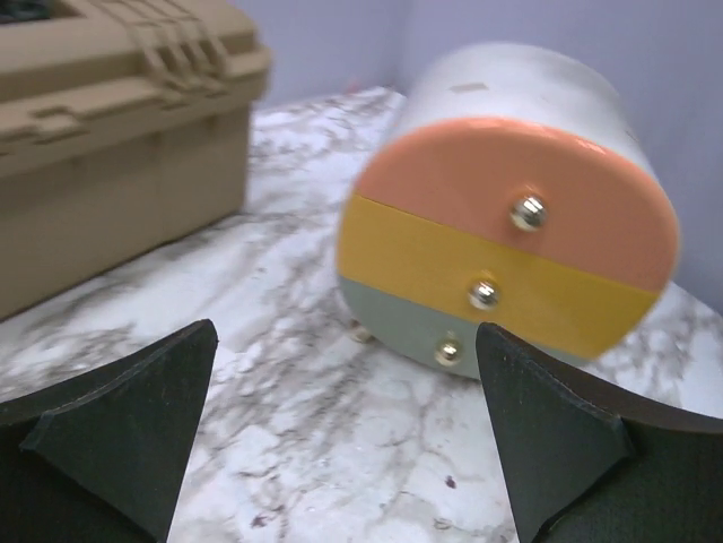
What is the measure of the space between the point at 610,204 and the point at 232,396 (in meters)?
0.317

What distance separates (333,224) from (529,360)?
456 millimetres

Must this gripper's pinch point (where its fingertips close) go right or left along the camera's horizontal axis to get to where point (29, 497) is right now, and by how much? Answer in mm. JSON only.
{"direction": "left", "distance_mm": 45}

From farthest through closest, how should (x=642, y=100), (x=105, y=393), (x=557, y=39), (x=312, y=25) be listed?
(x=312, y=25)
(x=557, y=39)
(x=642, y=100)
(x=105, y=393)

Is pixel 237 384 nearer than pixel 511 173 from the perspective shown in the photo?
No

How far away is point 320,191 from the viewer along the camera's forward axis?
58.6cm

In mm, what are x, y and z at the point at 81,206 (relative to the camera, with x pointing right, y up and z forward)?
(-231, 57, 358)

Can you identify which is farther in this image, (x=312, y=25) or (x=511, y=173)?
(x=312, y=25)

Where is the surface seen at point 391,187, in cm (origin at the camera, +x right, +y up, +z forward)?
(1.7, 5.9, 29.3)

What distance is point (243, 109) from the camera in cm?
41.8

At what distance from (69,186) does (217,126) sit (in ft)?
0.442

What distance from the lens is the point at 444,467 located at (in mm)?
367

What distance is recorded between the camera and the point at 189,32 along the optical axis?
34.1 cm

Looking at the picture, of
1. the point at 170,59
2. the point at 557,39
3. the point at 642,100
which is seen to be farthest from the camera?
the point at 557,39

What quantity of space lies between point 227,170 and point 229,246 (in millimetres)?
83

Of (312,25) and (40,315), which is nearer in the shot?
(40,315)

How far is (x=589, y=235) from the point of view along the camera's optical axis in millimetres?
275

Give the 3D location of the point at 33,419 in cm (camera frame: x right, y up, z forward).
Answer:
(-5.3, -2.3, 7.1)

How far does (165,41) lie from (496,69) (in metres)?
0.246

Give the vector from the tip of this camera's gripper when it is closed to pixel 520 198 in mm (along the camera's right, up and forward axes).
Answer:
(102, 67, 122)

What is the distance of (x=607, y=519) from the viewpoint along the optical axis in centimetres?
7.2

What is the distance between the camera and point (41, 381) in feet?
1.153

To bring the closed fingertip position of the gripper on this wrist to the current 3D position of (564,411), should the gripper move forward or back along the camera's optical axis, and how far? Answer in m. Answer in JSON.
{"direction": "back", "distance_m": 0.064}

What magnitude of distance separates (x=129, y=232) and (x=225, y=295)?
0.349 ft

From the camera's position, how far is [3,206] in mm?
309

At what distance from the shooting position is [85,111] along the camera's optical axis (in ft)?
0.970

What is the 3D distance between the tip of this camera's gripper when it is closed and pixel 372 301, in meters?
0.213
